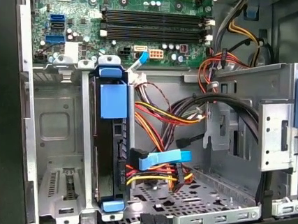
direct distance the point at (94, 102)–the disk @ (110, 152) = 41 millimeters.
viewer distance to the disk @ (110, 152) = 218 millimeters.
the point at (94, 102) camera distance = 214 millimeters.
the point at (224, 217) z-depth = 235 millimeters.
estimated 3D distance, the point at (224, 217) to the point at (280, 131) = 93 millimeters.
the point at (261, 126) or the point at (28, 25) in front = The point at (28, 25).
